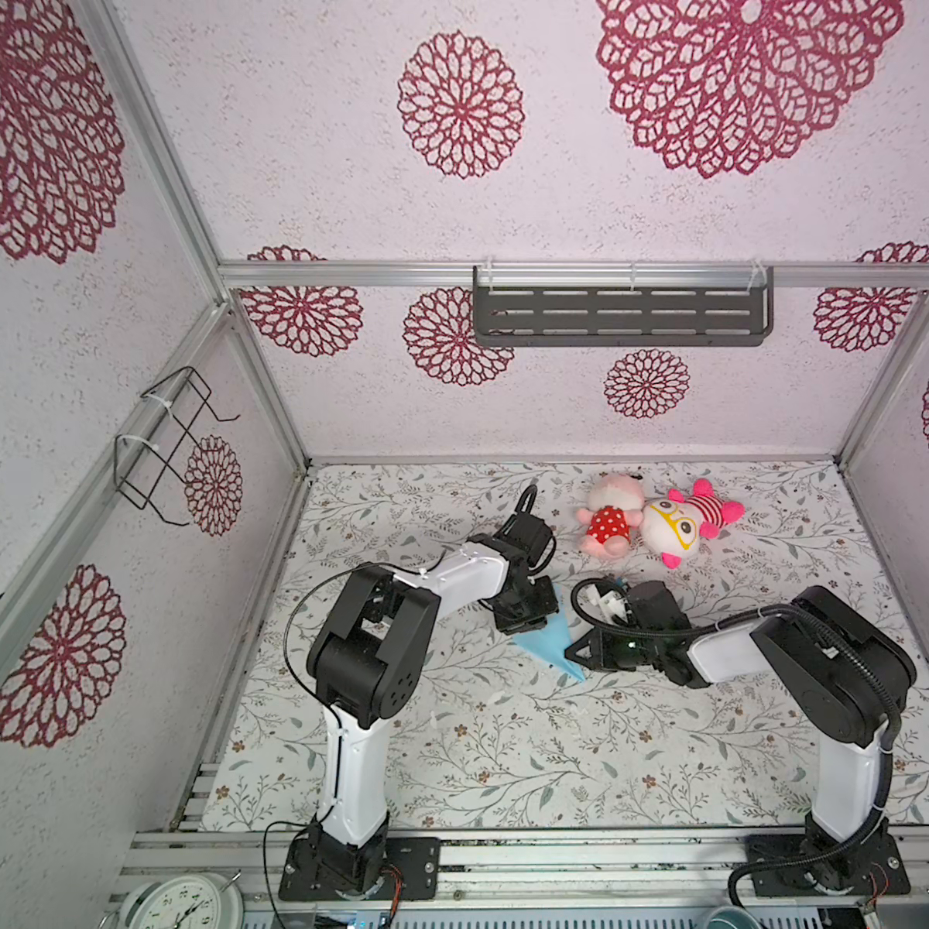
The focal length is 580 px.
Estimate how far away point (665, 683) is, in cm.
92.4
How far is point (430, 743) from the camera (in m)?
0.86
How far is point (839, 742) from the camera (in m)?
0.54
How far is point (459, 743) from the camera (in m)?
0.86
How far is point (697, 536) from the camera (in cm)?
104.5
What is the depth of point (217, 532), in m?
0.98
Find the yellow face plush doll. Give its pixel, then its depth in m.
(673, 525), 1.025 m
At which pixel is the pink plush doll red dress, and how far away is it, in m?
(615, 502), 1.082 m
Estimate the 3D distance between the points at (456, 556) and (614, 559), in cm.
45.6
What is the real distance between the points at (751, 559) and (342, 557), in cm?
76.7
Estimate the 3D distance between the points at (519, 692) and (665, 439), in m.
0.65
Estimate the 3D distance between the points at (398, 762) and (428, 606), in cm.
42.7
